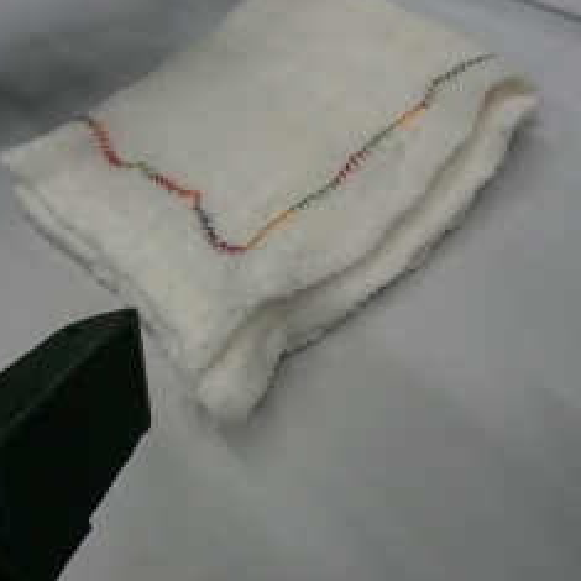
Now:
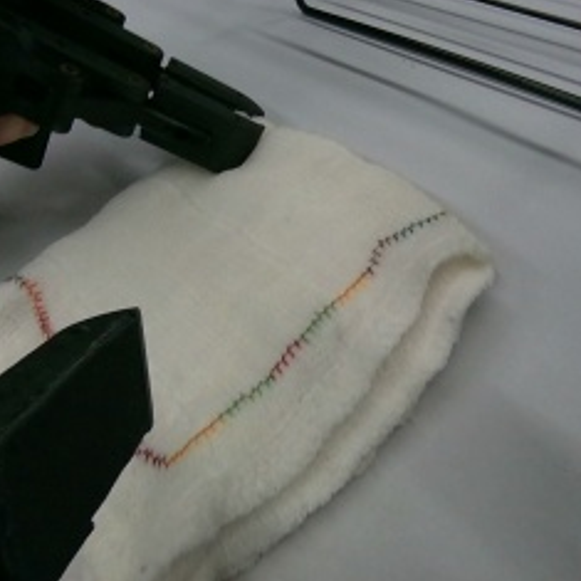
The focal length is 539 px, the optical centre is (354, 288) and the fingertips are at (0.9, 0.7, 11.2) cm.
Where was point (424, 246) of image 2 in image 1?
[475, 80]
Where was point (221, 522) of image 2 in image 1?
[295, 288]
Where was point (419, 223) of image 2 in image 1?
[469, 63]
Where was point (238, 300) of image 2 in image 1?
[303, 125]
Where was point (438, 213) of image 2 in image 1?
[487, 55]
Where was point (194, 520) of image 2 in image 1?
[275, 277]
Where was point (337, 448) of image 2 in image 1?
[397, 240]
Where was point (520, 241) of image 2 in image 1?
[560, 90]
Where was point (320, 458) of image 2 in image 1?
[381, 246]
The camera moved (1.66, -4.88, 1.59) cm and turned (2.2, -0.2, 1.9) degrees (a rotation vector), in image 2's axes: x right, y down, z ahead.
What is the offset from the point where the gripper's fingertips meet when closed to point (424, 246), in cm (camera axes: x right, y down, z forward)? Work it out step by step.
In image 1: (475, 80)
Lens distortion: small
Without the rotation = (475, 80) rotated by (-2.2, 0.2, -1.9) degrees = (469, 99)
Disparity in y = 99 - 246 = -147 px
Pixels from centre = 99 - 288 = -189 px
Depth = (focal length · move down - pixels from centre · move ahead) / disparity = (539 · (-4.88) - (-189) · 1.59) / (-147) = (-2630.32 - (-300.51)) / (-147) = -2329.81 / (-147) = 15.8 cm
Right of the camera = (x - centre x) · depth / focal length = (424 - 354) · 15.8 / 539 = 2.1 cm
Down from the camera = (y - centre y) · depth / focal length = (246 - 288) · 15.8 / 539 = -1.2 cm
From the fingertips = (right, down, depth) - fingertips = (2.1, -1.2, 15.8) - (0.9, 0.7, 11.2) = (1.2, -1.9, 4.6) cm
Is that point where the fingertips would close? no
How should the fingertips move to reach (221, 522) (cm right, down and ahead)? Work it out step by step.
In image 1: (295, 288)
Lens distortion: small
Without the rotation = (295, 288) rotated by (-2.2, 0.2, -1.9) degrees = (297, 311)
Disparity in y = 311 - 522 = -211 px
Pixels from centre = 311 - 288 = 23 px
Depth = (focal length · move down - pixels from centre · move ahead) / disparity = (539 · (-4.88) - 23 · 1.59) / (-211) = (-2630.32 - 36.57) / (-211) = -2666.89 / (-211) = 12.6 cm
Right of the camera = (x - centre x) · depth / focal length = (221 - 354) · 12.6 / 539 = -3.1 cm
Down from the camera = (y - centre y) · depth / focal length = (522 - 288) · 12.6 / 539 = 5.5 cm
From the fingertips = (right, down, depth) - fingertips = (-3.1, 5.5, 12.6) - (0.9, 0.7, 11.2) = (-4.0, 4.8, 1.4) cm
Is that point where the fingertips would close? no
